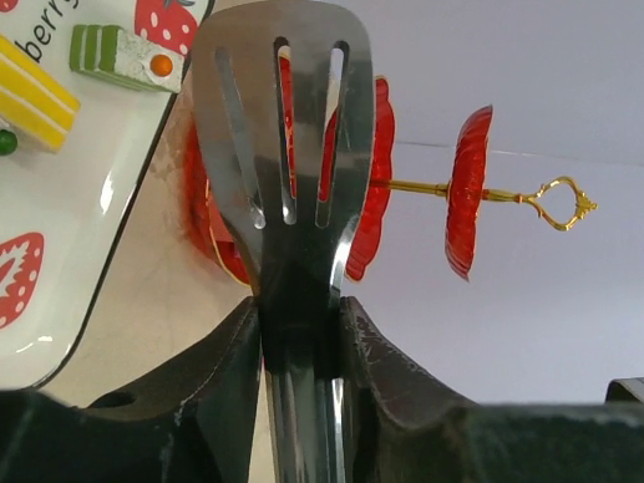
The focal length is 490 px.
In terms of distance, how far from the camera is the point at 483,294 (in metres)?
0.834

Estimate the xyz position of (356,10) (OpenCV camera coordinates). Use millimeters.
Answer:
(47, -309, 633)

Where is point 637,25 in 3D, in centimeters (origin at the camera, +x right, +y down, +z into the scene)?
(37.0, -25.4, 54.9)

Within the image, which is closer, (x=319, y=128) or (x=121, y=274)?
(x=319, y=128)

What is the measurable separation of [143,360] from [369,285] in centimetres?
53.1

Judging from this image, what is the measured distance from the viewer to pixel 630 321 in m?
0.764

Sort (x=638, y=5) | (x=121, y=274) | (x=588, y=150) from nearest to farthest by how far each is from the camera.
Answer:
1. (x=121, y=274)
2. (x=638, y=5)
3. (x=588, y=150)

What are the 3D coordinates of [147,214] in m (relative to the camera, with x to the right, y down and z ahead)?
(-0.139, -0.022, 0.386)

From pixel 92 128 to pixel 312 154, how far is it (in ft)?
0.792

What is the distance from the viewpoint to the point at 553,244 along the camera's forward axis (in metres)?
0.830

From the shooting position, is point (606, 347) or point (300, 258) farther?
point (606, 347)

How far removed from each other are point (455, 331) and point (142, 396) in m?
0.804

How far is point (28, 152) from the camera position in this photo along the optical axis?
272 mm

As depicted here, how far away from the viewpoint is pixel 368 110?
130 mm

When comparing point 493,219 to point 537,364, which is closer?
point 537,364

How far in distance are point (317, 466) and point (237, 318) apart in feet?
0.155

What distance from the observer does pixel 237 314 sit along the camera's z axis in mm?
124

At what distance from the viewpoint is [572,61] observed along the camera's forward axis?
0.630 meters

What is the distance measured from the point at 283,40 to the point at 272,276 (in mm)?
64

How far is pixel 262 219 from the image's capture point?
5.12 inches

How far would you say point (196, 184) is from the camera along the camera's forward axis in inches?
16.93

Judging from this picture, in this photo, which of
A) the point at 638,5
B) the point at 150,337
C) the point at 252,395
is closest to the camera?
the point at 252,395

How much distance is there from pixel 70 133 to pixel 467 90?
608mm
